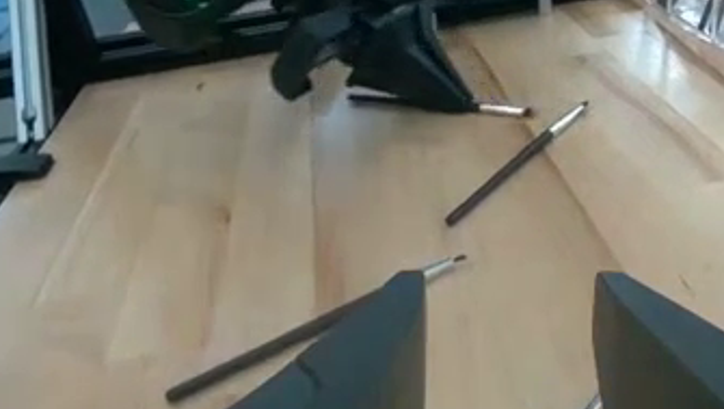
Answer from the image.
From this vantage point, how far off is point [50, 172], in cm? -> Its depth is about 49.7 centimeters.
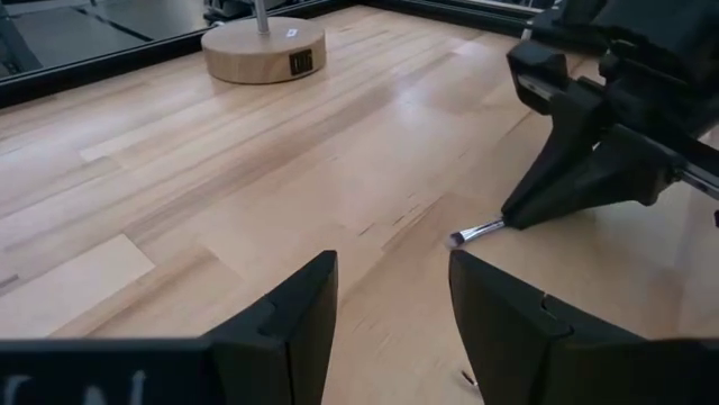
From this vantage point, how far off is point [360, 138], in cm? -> Its depth is about 30.5 centimeters.
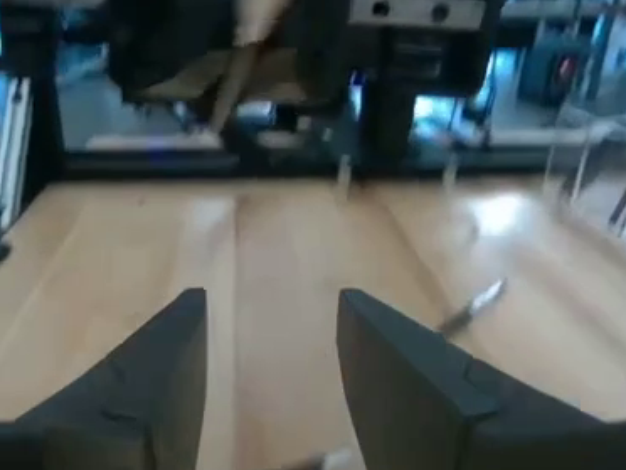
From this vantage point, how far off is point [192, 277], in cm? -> Its depth is about 38.0 centimeters.
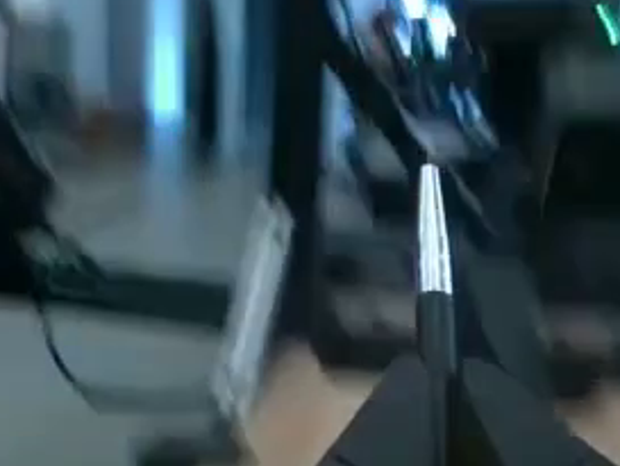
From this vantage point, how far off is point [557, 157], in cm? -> Its depth is about 22.8 centimeters.
